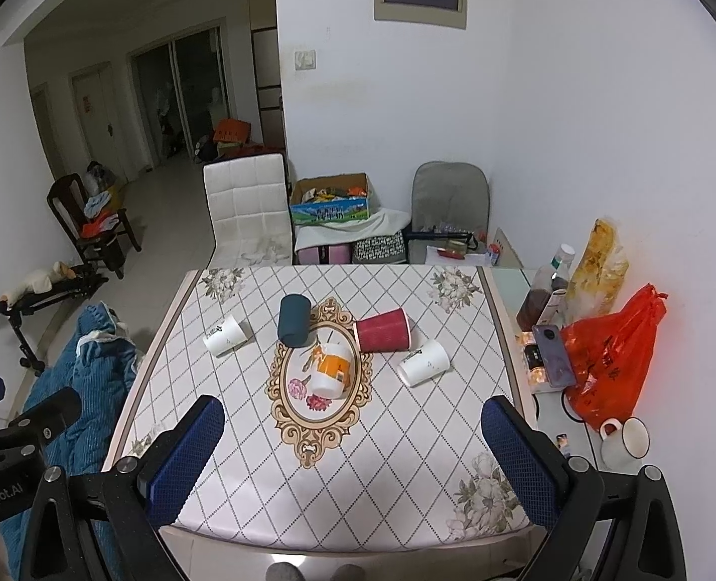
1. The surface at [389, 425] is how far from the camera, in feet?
About 1.8 feet.
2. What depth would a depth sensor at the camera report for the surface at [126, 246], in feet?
About 7.6 feet.
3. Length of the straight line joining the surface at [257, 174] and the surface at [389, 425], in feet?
About 4.0 feet.
